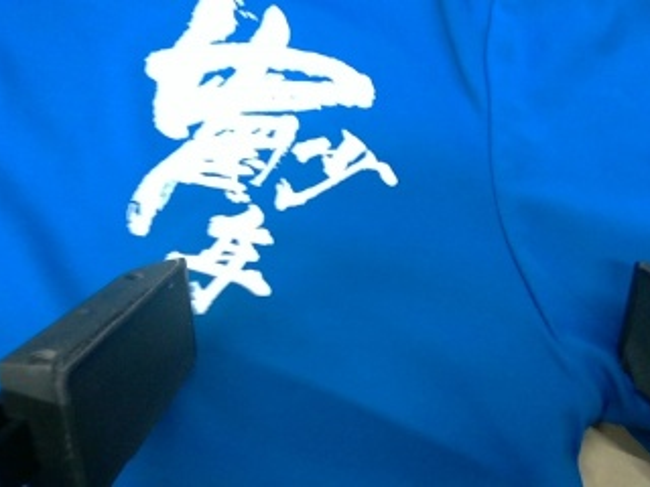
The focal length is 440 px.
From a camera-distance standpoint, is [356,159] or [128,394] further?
[356,159]

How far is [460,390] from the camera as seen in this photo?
9.3cm

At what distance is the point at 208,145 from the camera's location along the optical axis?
12.0 cm

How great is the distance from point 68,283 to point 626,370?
0.122 metres

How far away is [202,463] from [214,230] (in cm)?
5.2

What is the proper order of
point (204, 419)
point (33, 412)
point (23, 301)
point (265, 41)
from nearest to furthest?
point (33, 412)
point (204, 419)
point (23, 301)
point (265, 41)

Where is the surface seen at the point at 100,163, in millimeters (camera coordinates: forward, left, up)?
(122, 59, 21)

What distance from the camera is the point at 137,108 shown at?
0.127 m

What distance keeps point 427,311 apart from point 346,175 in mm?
40

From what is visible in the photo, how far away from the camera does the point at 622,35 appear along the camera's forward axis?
0.395 ft

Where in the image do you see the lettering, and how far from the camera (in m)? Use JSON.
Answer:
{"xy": [248, 153], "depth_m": 0.118}

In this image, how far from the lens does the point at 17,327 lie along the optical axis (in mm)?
102

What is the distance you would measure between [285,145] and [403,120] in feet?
0.105

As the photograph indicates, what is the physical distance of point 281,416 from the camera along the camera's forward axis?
9.5 centimetres

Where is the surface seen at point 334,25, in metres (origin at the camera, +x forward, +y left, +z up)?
(0.131, -0.003, 0.065)

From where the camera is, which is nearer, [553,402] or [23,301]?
[553,402]

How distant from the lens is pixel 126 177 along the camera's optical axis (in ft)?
0.392

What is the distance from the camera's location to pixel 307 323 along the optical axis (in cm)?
10.1
